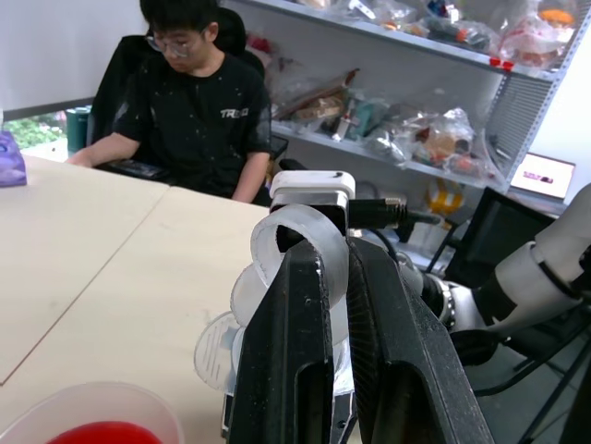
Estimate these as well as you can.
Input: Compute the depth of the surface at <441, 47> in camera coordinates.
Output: 1261 mm.
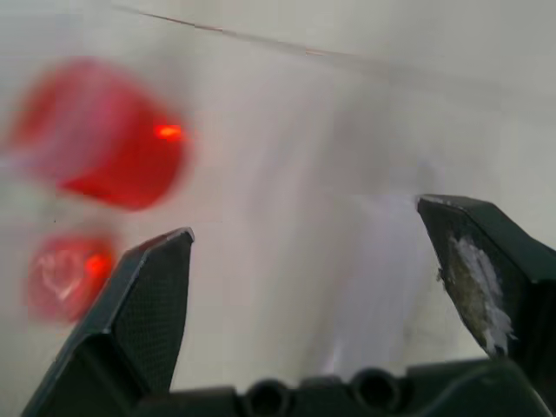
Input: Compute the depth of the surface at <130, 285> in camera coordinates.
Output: 67 mm.
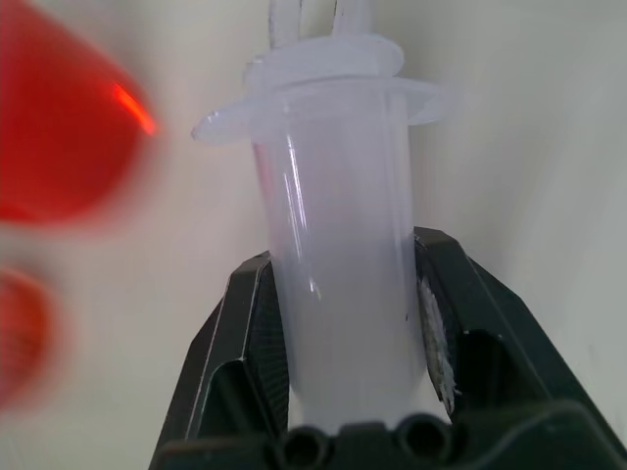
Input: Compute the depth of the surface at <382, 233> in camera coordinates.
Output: 77 mm.
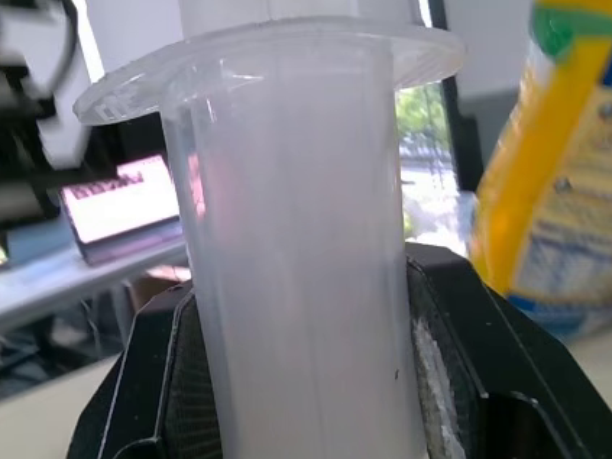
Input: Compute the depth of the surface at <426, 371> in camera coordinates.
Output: 79 mm.
